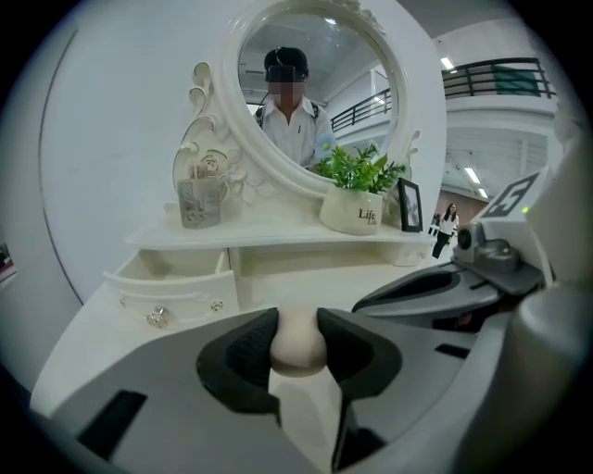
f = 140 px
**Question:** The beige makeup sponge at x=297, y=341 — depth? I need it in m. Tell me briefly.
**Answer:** 0.076 m from the camera.

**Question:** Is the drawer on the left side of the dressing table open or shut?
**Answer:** The drawer on the left side is open.

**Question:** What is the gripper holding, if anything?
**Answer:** A rounded, beige object

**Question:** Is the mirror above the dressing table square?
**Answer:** No, the mirror is rounded.

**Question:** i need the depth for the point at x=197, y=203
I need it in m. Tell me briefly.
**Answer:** Around 0.180 m.

